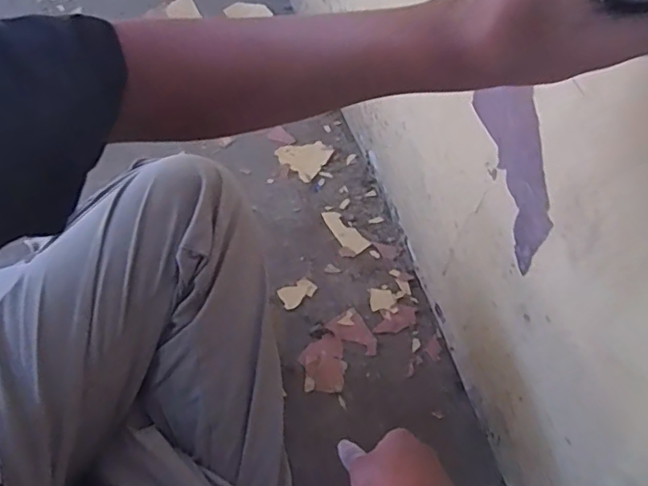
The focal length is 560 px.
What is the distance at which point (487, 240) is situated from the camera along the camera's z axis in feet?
1.85

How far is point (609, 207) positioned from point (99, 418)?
0.47 m

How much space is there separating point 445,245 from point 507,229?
150 mm

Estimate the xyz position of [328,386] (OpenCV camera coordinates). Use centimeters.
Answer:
(0.6, 18.5, 72.1)

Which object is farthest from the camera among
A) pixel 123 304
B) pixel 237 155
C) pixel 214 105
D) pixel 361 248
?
pixel 237 155

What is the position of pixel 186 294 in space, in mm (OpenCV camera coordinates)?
(-137, 51, 555)

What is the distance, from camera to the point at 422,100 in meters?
0.66

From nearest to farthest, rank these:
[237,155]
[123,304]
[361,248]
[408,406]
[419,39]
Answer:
1. [419,39]
2. [123,304]
3. [408,406]
4. [361,248]
5. [237,155]

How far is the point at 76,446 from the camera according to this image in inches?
19.91

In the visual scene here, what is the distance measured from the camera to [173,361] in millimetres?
553

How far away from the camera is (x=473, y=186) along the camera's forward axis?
56.4 cm

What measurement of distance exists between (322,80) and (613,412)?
33.5cm

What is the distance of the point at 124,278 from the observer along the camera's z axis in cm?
54.4

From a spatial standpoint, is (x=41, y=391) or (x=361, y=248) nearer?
(x=41, y=391)

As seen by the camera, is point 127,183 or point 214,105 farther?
point 127,183

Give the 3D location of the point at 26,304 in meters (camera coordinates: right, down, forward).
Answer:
(-0.283, 0.059, 0.534)

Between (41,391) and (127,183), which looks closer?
(41,391)

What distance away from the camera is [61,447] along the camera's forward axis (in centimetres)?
49.4

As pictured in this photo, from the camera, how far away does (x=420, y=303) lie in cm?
77.4

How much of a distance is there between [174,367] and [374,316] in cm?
30.5

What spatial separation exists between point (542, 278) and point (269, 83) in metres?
0.30

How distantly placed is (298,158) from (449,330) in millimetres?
367

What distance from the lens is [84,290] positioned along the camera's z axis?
1.759ft
